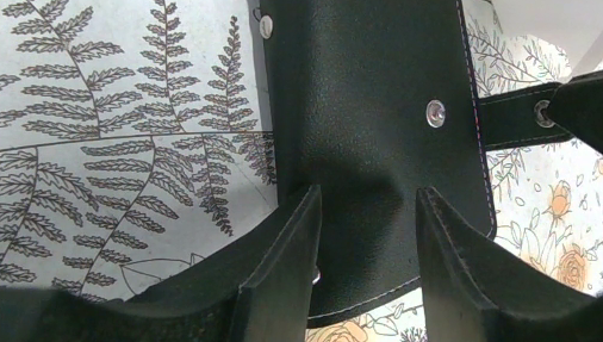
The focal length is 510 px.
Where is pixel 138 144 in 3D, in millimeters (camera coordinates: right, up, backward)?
(-40, 7, -135)

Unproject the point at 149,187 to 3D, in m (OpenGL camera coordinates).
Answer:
(-0.037, -0.004, -0.136)

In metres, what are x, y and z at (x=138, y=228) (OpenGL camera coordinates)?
(-0.039, -0.014, -0.135)

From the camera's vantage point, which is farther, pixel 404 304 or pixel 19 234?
pixel 404 304

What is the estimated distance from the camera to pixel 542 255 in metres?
0.230

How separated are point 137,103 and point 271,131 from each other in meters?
0.038

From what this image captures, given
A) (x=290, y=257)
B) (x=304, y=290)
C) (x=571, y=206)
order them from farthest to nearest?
(x=571, y=206) > (x=304, y=290) > (x=290, y=257)

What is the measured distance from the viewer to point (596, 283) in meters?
0.258

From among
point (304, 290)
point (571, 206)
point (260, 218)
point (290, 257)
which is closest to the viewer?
point (290, 257)

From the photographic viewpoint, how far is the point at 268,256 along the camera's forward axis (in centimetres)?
9.6

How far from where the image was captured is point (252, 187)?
0.495ft

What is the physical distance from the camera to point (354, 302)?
0.155 meters

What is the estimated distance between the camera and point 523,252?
223 millimetres

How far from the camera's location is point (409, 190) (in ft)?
0.525

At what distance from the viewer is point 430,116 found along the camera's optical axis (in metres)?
0.162

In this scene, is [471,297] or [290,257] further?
[290,257]

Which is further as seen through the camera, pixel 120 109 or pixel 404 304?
pixel 404 304

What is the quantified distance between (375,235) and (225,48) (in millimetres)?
70

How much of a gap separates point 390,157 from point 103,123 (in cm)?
7.9

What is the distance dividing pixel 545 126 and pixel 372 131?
0.202 feet

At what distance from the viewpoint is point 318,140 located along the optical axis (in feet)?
0.475

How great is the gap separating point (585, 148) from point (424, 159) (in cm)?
14.3

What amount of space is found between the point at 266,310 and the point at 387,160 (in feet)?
0.267
